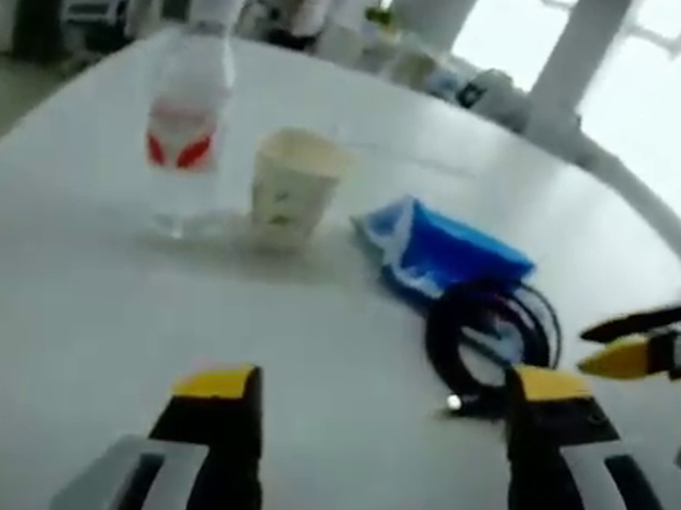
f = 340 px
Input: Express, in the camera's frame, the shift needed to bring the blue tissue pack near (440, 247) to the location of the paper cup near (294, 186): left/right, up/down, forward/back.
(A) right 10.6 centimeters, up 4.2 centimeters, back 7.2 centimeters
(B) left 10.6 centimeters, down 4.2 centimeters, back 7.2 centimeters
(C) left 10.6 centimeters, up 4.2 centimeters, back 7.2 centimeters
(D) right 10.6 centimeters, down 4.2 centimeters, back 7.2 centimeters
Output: C
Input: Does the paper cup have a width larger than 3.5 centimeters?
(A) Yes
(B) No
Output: A
